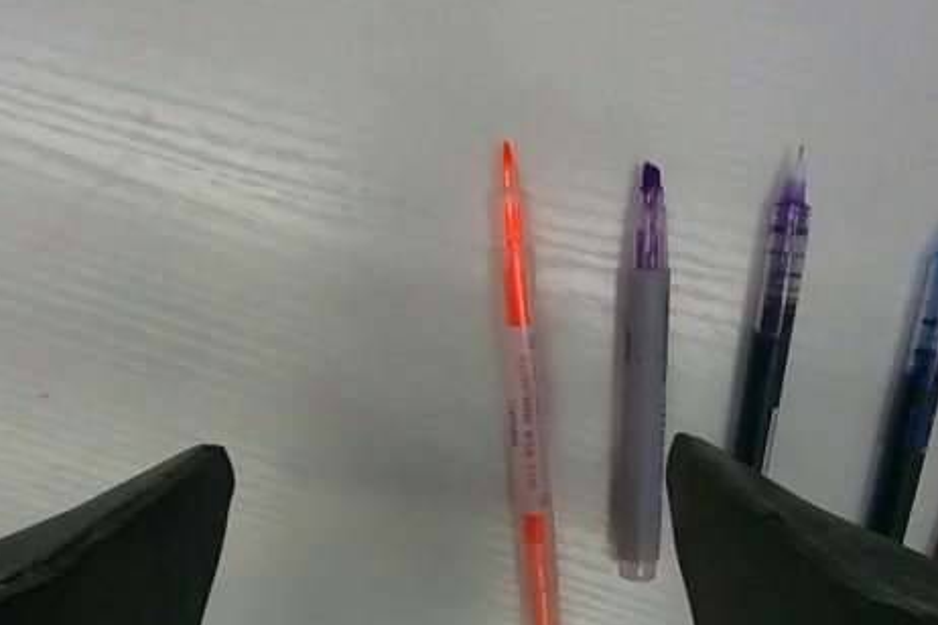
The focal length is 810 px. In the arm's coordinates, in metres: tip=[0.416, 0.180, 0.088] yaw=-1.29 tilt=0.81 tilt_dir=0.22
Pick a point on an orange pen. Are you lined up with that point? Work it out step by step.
Orange pen: at (526, 445)
Spot straight below the gripper: (442, 417)
Gap right in the image: about 0.021 m
Gap up in the image: about -0.007 m
Image right, in the arm's axes = (cos(yaw), sin(yaw)) = (cos(-1.29), sin(-1.29)) = (0.277, -0.961)
Image up, in the arm's axes = (-sin(yaw), cos(yaw)) = (0.961, 0.277)
Move = gap right * image right + gap up * image up = 0.021 * (0.277, -0.961) + (-0.007) * (0.961, 0.277) = (-0.001, -0.022) m
New position = tip + move = (0.416, 0.180) + (-0.001, -0.022) = (0.415, 0.158) m
Length of the move = sqrt((-0.001)^2 + (-0.022)^2) = 0.022 m
Lined up (within 0.02 m)? 0.022 >= 0.02, so no
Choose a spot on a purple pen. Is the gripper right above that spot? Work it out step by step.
Purple pen: at (640, 471)
Spot straight below the gripper: (442, 417)
Gap right in the image: about 0.050 m
Gap up in the image: about -0.014 m
Image right, in the arm's axes = (cos(yaw), sin(yaw)) = (cos(-1.29), sin(-1.29)) = (0.277, -0.961)
Image up, in the arm's axes = (-sin(yaw), cos(yaw)) = (0.961, 0.277)
Move = gap right * image right + gap up * image up = 0.050 * (0.277, -0.961) + (-0.014) * (0.961, 0.277) = (0.000, -0.052) m
New position = tip + move = (0.416, 0.180) + (0.000, -0.052) = (0.416, 0.128) m
Length of the move = sqrt(0.000^2 + (-0.052)^2) = 0.052 m
Lined up (within 0.02 m)? 0.052 >= 0.02, so no
